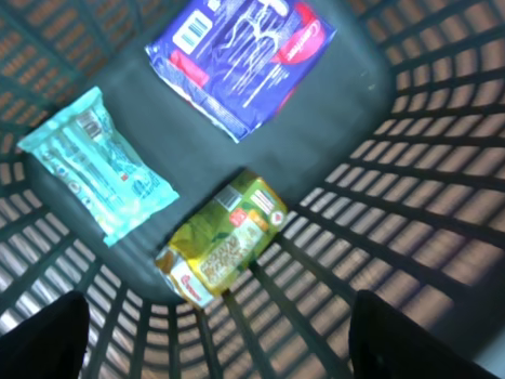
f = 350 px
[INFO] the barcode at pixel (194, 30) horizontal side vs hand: left
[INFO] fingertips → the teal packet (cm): 26.5
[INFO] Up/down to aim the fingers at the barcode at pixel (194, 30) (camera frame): up
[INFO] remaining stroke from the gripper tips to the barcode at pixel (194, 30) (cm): 25.1
